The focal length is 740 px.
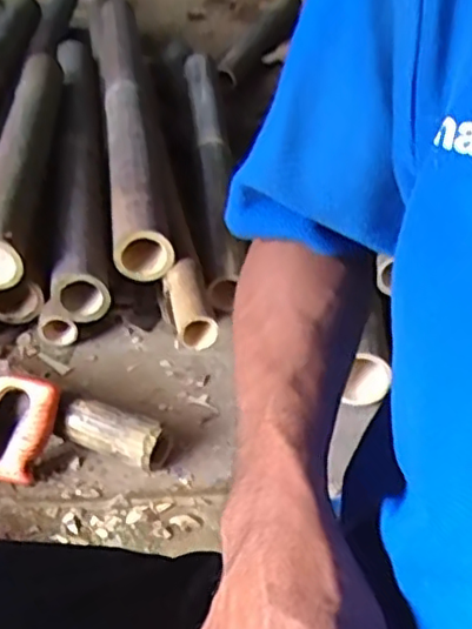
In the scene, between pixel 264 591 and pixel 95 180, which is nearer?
pixel 264 591

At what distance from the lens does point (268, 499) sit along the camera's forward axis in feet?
1.04

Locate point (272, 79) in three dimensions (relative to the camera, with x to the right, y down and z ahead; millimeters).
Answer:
(76, -495, 1591)

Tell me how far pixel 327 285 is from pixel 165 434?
0.44 meters

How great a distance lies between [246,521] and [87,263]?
631mm

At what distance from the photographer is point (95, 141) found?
1.14 meters

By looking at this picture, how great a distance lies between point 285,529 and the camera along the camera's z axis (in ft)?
0.99

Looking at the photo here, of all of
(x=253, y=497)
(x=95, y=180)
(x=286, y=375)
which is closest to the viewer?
(x=253, y=497)

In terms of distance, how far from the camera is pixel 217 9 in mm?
1751

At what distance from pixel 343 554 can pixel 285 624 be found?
40 millimetres

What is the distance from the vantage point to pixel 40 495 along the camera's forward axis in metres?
0.76

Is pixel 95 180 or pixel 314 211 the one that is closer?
pixel 314 211

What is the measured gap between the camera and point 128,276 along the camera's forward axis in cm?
92.1

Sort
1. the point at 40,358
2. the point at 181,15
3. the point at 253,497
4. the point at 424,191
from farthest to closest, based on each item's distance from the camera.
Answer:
1. the point at 181,15
2. the point at 40,358
3. the point at 253,497
4. the point at 424,191

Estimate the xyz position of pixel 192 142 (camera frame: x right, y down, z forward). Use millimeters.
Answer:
(-69, -269, 1174)

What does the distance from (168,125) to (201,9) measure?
28.37 inches

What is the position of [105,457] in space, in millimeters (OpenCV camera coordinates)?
(-145, 160, 805)

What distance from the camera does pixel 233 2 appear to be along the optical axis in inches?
70.65

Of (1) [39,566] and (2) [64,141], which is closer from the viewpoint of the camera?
(1) [39,566]

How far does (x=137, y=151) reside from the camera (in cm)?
102.1

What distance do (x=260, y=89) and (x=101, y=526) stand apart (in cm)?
109.0

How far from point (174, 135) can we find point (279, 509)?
915 millimetres

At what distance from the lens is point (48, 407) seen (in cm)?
76.6
